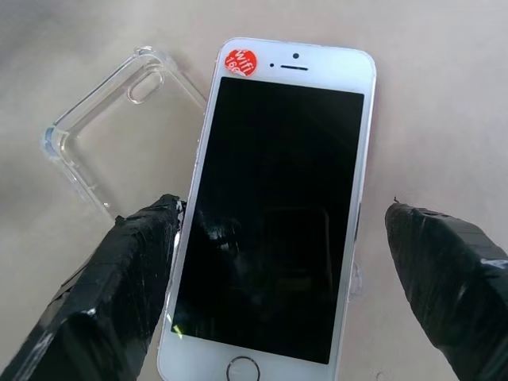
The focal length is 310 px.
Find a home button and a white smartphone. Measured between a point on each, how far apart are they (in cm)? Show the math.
Home button: at (242, 368), depth ≈ 9.7 cm
White smartphone: at (259, 285), depth ≈ 9.9 cm
Offset in the image plane ≈ 2.6 cm
Depth offset = 9.9 − 9.7 = 0.2 cm
Distance = √(offset in the image plane² + depth offset²) = √(2.6² + 0.2²) = 2.6 cm
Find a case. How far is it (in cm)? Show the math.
Position in the image: (121, 143)
Edge pixels: (81, 194), (197, 91)
Size in the image = √((197 − 81)² + (194 − 91)²) = 155 px
Physical size ≈ 6.0 cm
Depth = focal length × physical size ÷ size in the image = 310 × 6.0 ÷ 155 = 12.0 cm
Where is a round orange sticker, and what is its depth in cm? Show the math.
Position in the image: (240, 63)
Edge pixels: (226, 58), (256, 65)
Size in the image = √((256 − 226)² + (65 − 58)²) = 31 px
Physical size ≈ 1.1 cm
Depth = focal length × physical size ÷ size in the image = 310 × 1.1 ÷ 31 = 11.0 cm
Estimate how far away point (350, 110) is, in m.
0.10
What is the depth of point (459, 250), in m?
0.07
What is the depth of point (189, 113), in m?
0.12
